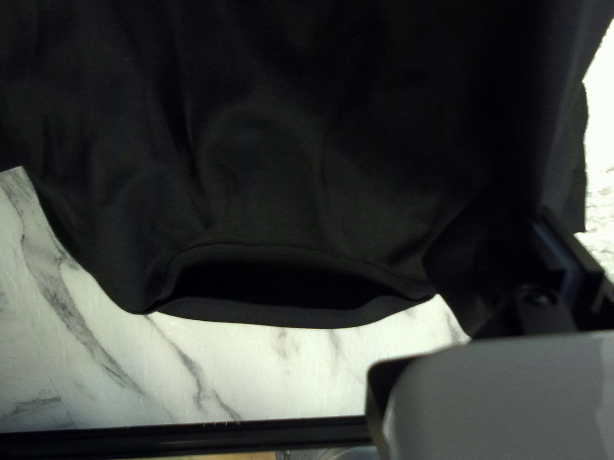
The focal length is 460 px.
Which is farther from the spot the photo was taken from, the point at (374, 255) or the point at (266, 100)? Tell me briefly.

The point at (374, 255), I'd say.

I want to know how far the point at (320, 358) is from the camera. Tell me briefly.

It's about 0.330 m away.

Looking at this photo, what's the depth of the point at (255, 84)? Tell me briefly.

I'd estimate 0.202 m.

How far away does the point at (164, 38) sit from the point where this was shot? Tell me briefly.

About 0.203 m.

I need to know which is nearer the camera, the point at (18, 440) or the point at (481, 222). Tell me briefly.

It looks like the point at (481, 222) is nearer.

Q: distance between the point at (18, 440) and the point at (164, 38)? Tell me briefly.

I get 0.342 m.

